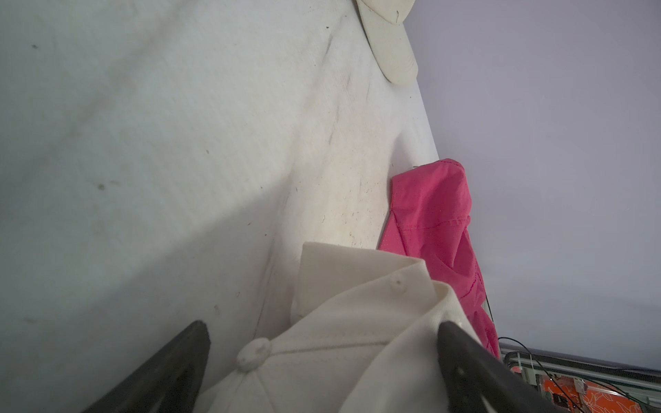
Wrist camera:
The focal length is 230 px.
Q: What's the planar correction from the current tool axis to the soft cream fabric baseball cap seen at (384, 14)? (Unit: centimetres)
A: right 8, then up 16
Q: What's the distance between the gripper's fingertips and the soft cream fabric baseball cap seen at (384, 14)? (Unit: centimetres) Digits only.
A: 35
